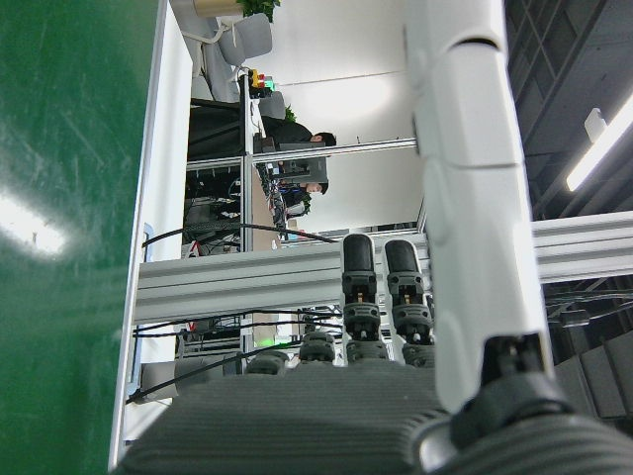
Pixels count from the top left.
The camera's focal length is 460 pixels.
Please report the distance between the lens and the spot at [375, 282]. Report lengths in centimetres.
22.3 cm
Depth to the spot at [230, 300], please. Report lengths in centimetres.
47.9 cm
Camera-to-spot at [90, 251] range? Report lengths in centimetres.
28.9 cm
